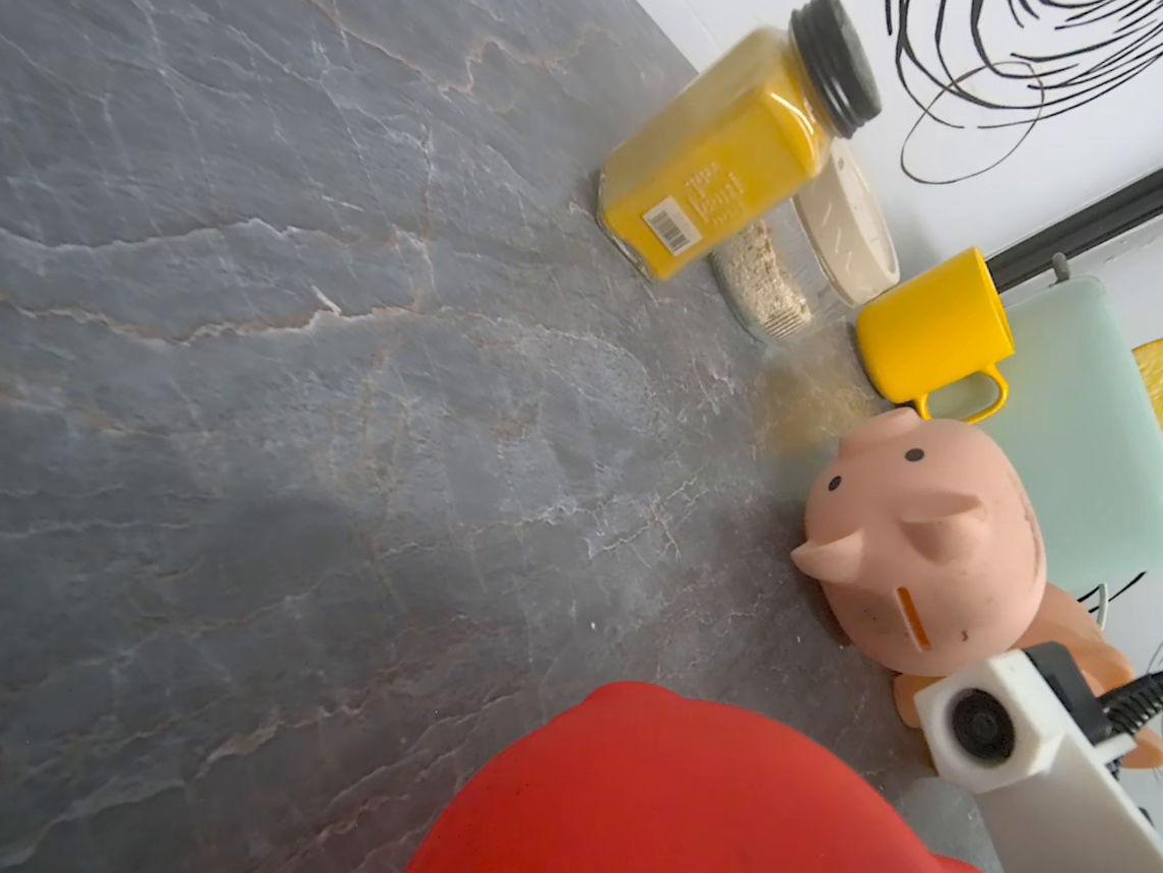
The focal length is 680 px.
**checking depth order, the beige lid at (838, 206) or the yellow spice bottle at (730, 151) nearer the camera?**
The yellow spice bottle sits closer.

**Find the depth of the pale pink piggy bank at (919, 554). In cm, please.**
Looks like 28.4 cm.

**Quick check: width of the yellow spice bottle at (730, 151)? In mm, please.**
Close to 53 mm.

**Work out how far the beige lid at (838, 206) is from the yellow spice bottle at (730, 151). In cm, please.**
Best guess: 8.9 cm.

